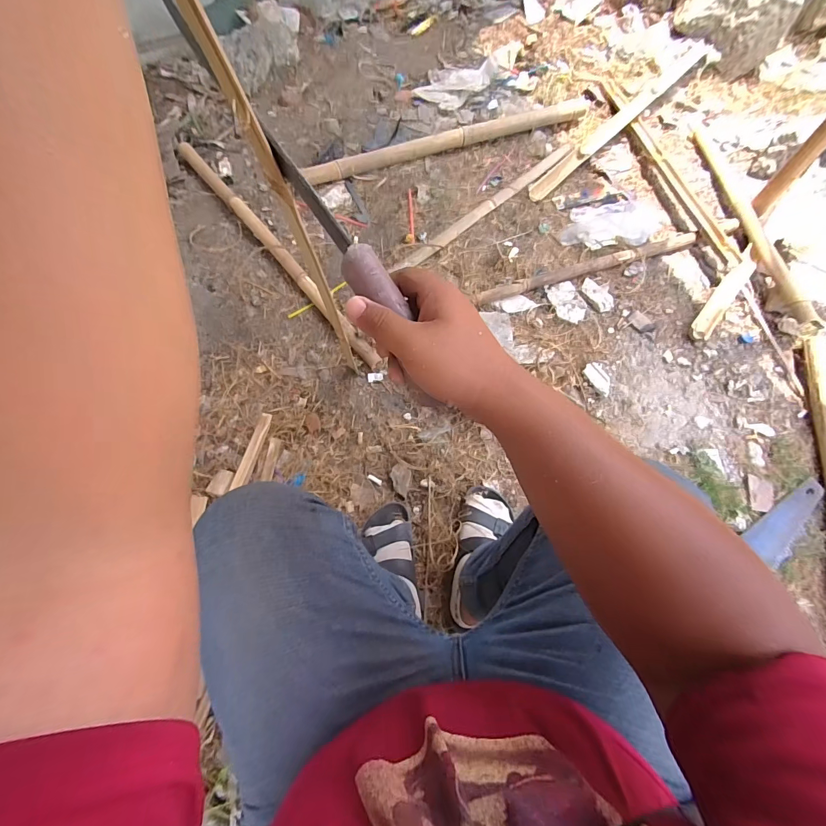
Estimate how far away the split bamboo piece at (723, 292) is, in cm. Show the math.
Opposite edges: (752, 257), (693, 340)
Physical span ≈ 25.2 cm
Span in pixels = √((752 − 693)² + (340 − 257)²) = 102 px
Focal length ≈ 390 px
Distance from the camera = focal length × physical span ÷ span in pixels = 390 × 25.2 ÷ 102 = 96.4 cm
